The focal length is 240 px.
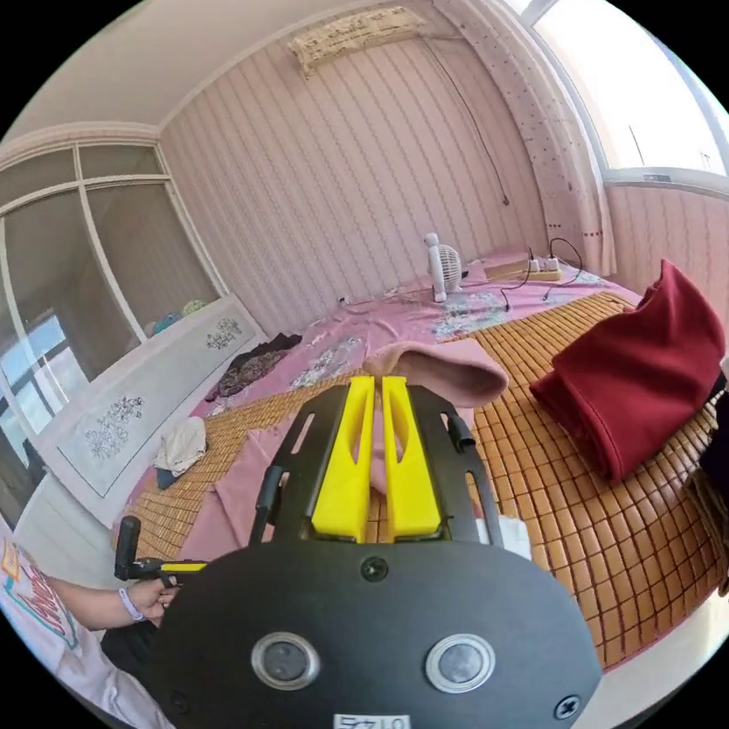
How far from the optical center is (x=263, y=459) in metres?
0.594

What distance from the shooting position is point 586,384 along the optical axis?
286 mm

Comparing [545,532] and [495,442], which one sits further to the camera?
[495,442]

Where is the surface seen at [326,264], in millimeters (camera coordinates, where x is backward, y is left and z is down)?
(-1754, 290, -751)

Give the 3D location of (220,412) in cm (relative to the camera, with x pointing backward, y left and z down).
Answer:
(-111.5, 73.4, 23.3)

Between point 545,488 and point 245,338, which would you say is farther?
point 245,338

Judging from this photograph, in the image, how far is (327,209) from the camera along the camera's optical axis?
5.042 ft

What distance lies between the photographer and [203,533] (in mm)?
436

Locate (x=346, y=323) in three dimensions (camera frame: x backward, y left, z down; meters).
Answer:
(-1.418, 0.106, -0.237)

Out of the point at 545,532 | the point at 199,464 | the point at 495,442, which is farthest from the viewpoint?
the point at 199,464

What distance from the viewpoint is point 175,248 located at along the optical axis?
1.633 meters

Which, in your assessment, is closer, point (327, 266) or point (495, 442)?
point (495, 442)

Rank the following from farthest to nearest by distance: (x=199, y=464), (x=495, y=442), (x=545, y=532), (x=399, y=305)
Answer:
(x=399, y=305) > (x=199, y=464) > (x=495, y=442) > (x=545, y=532)

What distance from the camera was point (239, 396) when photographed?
1181mm

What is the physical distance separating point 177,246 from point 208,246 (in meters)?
0.305

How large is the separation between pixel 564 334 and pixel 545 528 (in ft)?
1.688

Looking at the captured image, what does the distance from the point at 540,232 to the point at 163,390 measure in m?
2.715

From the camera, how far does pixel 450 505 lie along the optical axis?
0.058 metres

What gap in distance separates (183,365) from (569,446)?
1816 millimetres

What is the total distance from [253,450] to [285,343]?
1000mm

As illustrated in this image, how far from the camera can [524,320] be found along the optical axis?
660mm

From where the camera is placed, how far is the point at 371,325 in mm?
1190

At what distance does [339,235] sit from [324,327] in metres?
0.691
